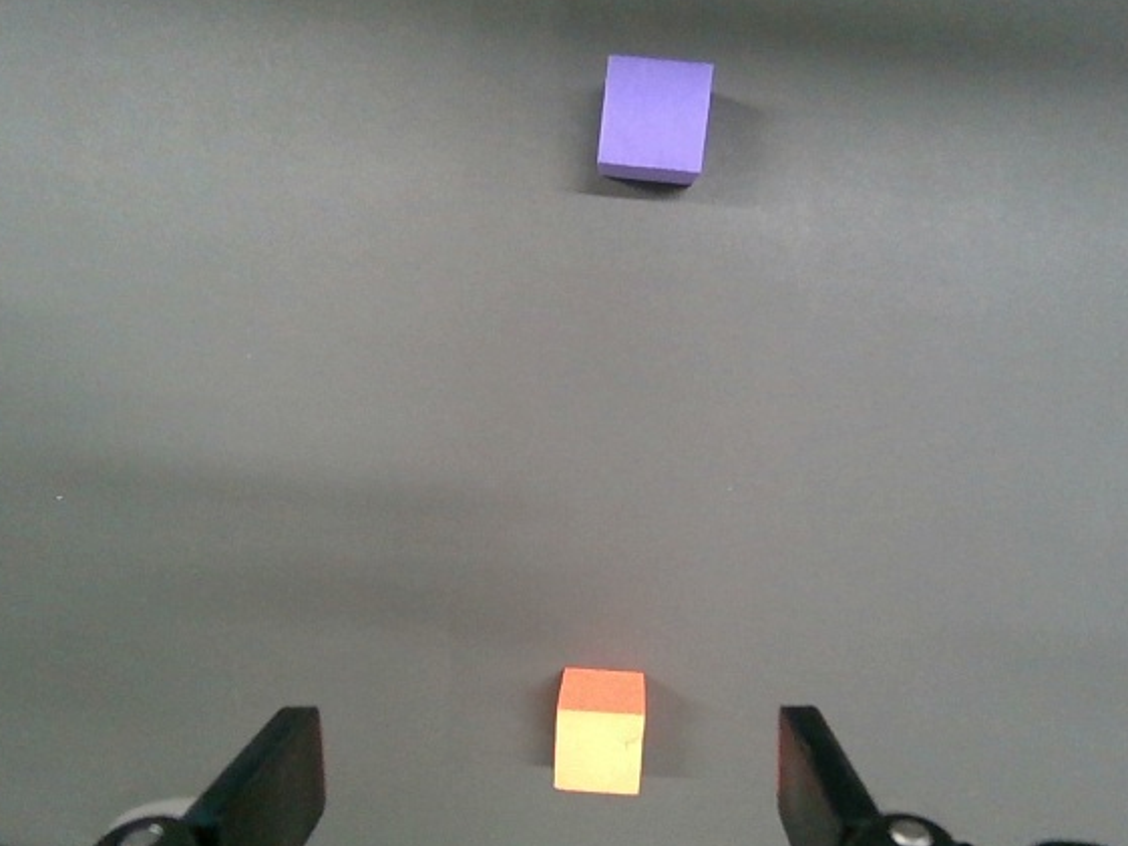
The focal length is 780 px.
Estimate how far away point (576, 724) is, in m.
0.531
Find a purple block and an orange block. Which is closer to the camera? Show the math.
Purple block: at (656, 117), depth: about 45.2 cm
Orange block: at (602, 732), depth: about 53.2 cm
Comparison: 45.2 < 53.2
Closer: purple block
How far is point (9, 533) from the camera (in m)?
0.588
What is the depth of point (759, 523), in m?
0.556
